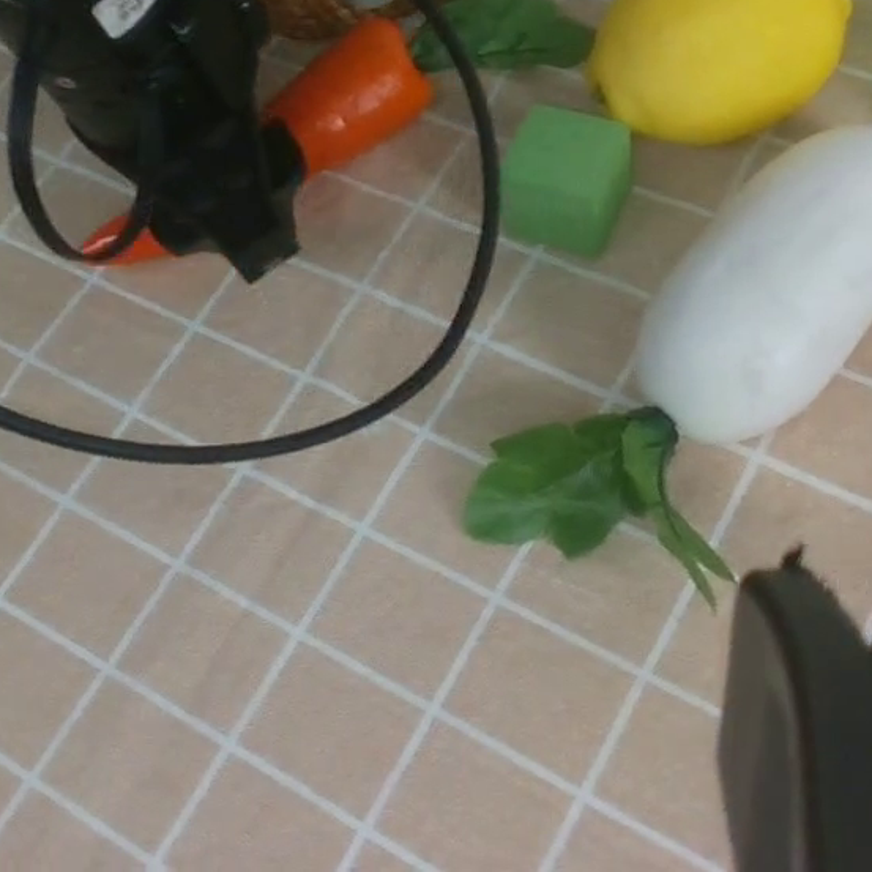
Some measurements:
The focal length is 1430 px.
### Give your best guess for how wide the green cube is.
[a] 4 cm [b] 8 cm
[a] 4 cm

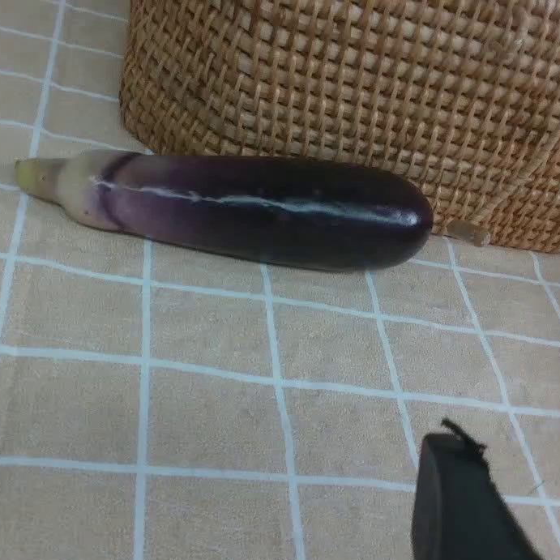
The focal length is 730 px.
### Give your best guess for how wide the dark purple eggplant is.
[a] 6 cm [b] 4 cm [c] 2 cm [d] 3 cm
[b] 4 cm

